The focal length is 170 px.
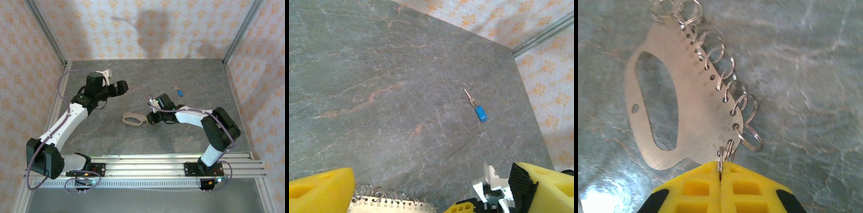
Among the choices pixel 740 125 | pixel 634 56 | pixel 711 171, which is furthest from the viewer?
pixel 634 56

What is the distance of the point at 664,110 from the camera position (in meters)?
0.161

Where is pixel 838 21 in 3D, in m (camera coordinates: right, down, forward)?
(0.067, -0.048, 0.100)

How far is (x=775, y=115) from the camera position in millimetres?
113

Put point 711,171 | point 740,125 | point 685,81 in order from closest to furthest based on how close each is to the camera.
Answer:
point 711,171 → point 740,125 → point 685,81

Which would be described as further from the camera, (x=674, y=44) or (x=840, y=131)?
(x=674, y=44)

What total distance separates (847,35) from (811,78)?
30mm

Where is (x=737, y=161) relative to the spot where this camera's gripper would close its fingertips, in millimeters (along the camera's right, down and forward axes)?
(10, 5, 30)

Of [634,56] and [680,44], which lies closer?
[680,44]

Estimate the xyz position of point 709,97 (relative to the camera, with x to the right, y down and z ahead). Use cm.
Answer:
(-1.0, -0.6, 13.2)

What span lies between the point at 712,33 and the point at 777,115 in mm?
84

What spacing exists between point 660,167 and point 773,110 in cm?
10.8

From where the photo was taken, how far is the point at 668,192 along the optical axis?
6.2 centimetres

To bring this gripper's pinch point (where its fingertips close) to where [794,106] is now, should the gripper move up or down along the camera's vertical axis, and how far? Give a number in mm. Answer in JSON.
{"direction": "up", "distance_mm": 35}

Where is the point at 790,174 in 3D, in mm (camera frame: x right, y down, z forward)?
(42, 43, 105)

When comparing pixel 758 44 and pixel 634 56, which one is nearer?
pixel 758 44

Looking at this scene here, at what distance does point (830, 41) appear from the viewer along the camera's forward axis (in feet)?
0.332

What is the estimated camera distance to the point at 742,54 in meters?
0.128

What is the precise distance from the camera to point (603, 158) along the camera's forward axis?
20.2 cm

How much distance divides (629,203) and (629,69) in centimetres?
14.1

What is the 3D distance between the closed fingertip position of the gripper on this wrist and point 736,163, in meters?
0.032

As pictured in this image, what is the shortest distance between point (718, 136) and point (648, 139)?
8.0 cm

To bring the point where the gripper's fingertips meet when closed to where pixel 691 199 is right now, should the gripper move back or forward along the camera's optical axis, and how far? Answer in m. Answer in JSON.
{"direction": "back", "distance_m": 0.035}

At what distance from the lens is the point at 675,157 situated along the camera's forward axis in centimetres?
14.4

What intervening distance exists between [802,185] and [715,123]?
6.7cm

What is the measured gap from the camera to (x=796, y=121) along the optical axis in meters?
0.107

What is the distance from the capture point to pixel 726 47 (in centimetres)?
13.4
